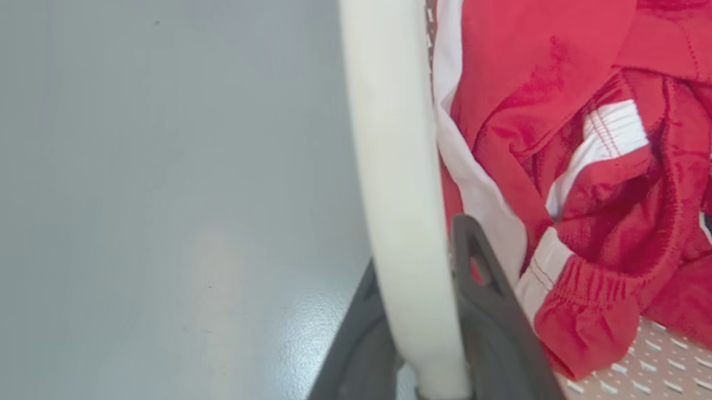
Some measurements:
How far is it from the spot at pixel <547, 36> over to the spot at pixel <666, 235>? (in m) Number only.
0.087
Of the spot at pixel <547, 36> and the spot at pixel <85, 62>, which one is farther from the camera?
spot at pixel <85, 62>
Can you tell me whether the spot at pixel <695, 371> or the spot at pixel <113, 214> is closer to the camera?
spot at pixel <695, 371>
What distance separates the spot at pixel <666, 235> from the camera? (in m) Number only.
0.154
Taking 0.32 m as the threshold, is the spot at pixel <633, 296> beyond it from the camera?
No.
